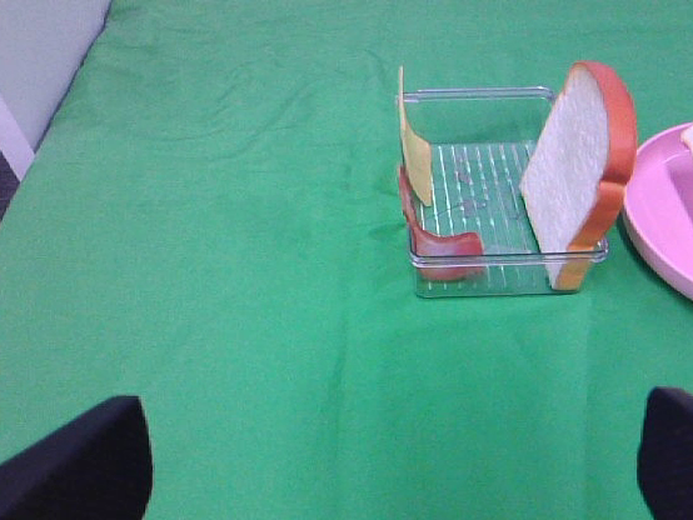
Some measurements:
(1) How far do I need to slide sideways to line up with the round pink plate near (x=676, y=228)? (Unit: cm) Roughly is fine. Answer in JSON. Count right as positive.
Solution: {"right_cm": 23}
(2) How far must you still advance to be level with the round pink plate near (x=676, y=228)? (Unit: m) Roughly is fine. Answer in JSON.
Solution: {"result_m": 0.36}
